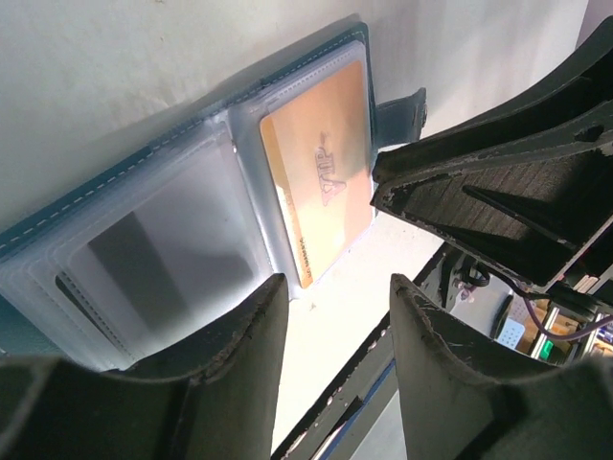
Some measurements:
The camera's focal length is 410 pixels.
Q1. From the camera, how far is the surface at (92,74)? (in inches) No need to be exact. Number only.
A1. 4

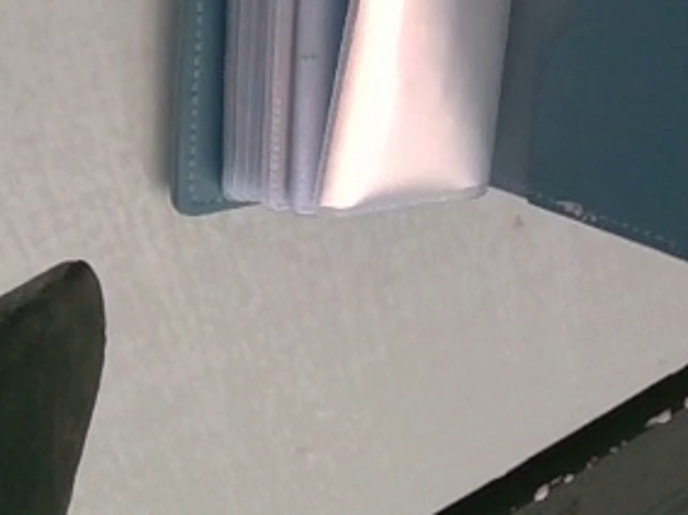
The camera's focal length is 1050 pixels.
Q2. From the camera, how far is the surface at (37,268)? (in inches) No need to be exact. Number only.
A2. 9

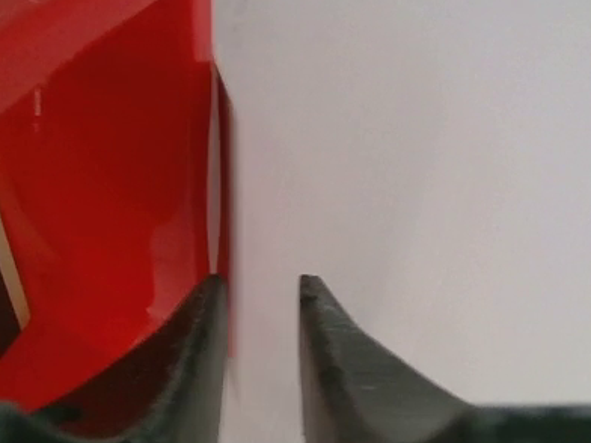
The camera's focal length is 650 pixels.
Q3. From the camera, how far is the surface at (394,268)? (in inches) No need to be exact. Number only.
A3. 8

